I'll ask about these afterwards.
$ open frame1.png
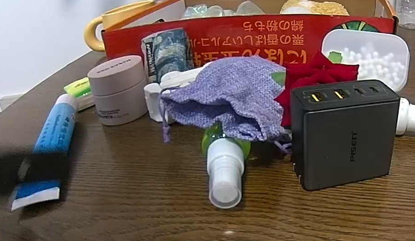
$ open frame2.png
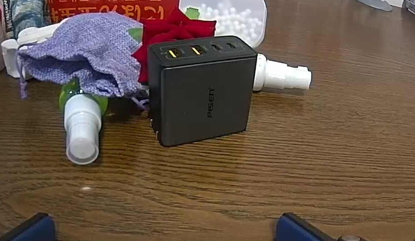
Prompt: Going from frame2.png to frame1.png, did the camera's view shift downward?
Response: No.

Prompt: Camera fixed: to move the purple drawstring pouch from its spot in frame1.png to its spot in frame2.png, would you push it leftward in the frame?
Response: Yes.

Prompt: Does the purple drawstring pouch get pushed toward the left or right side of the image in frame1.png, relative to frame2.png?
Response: Right.

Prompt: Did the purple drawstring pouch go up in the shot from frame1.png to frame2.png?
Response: Yes.

